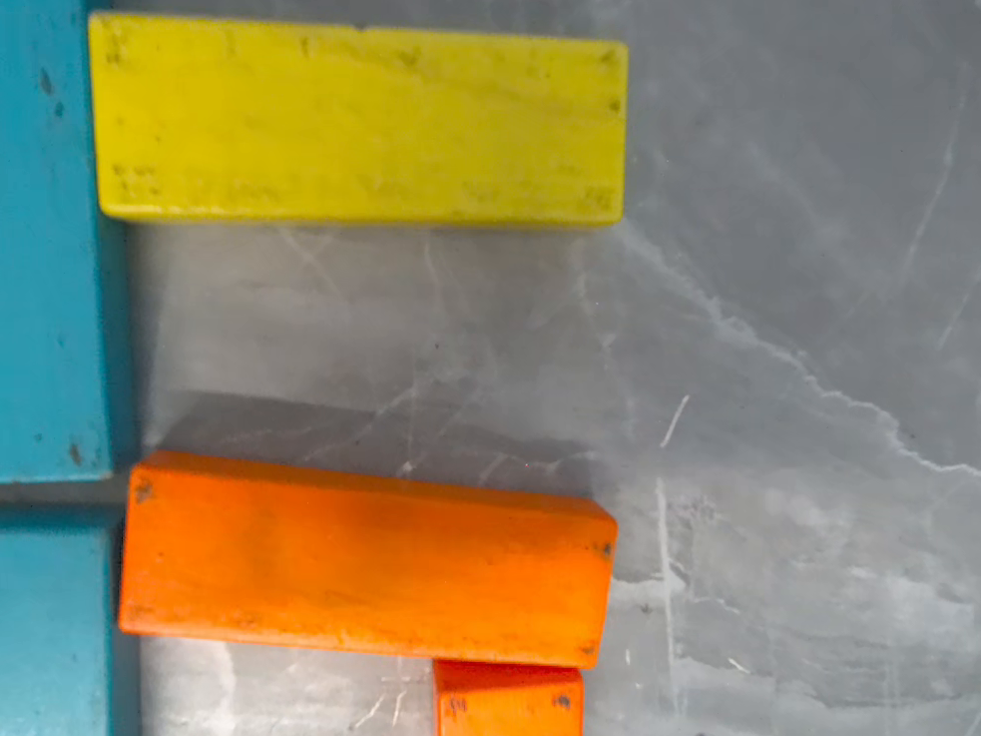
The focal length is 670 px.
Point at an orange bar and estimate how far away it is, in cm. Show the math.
Location: (280, 556)
Edges: (124, 540), (608, 590)
Size in pixels = √((608 - 124)² + (590 - 540)²) = 487 px
Actual size ≈ 9.0 cm
Depth = focal length × actual size / size in pixels = 670 × 9.0 / 487 = 12.4 cm
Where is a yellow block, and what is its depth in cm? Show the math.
Location: (253, 119)
Edges: (95, 115), (624, 140)
Size in pixels = √((624 - 95)² + (140 - 115)²) = 530 px
Actual size ≈ 8.9 cm
Depth = focal length × actual size / size in pixels = 670 × 8.9 / 530 = 11.3 cm
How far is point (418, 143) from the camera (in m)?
0.116
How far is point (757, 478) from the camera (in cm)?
14.9
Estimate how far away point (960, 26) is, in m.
0.143
